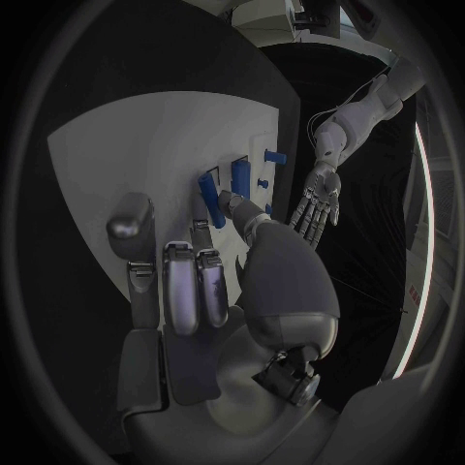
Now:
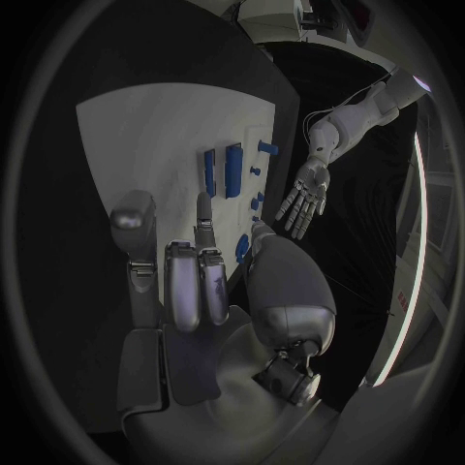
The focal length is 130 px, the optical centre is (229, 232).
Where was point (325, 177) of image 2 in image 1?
[336, 183]
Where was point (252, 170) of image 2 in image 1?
[259, 182]
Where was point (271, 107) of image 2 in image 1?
[275, 112]
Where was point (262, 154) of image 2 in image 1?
[268, 164]
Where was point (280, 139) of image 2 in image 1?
[285, 146]
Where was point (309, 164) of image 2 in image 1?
[317, 169]
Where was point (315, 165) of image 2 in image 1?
[324, 170]
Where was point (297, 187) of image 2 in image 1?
[307, 196]
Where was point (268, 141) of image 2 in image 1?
[274, 150]
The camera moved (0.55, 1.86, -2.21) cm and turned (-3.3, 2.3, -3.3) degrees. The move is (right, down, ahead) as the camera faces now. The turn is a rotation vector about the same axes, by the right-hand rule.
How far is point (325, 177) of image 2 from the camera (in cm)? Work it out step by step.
In image 1: (336, 183)
Lens distortion: too large to triangulate
Depth by eye ≈ 27.2 cm
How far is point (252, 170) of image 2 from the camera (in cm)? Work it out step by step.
In image 1: (259, 182)
Lens distortion: too large to triangulate
Depth by eye ≈ 26.8 cm
